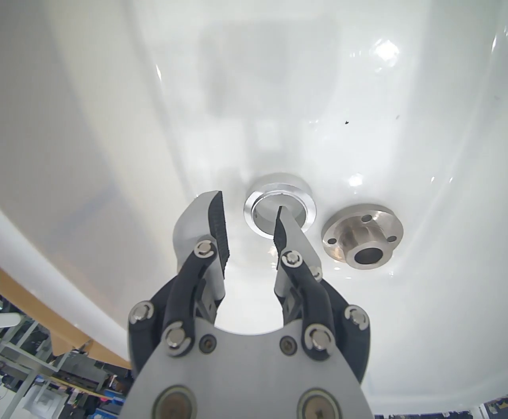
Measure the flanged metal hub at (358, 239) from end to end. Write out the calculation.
Physical size ~ 4.6 cm
Endpoints: (347, 263), (376, 205)
Size in the image = sqrt((376 - 347)**2 + (263 - 205)**2) = 65 px
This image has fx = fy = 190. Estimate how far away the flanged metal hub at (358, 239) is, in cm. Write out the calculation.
Depth = focal length * physical size / size in the image = 190 * 4.6 / 65 = 13.4 cm
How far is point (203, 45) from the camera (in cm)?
9.1
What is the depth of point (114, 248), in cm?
14.8
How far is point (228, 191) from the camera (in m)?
0.141
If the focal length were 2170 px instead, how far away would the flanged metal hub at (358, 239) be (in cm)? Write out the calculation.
Depth = focal length * physical size / size in the image = 2170 * 4.6 / 65 = 153.6 cm
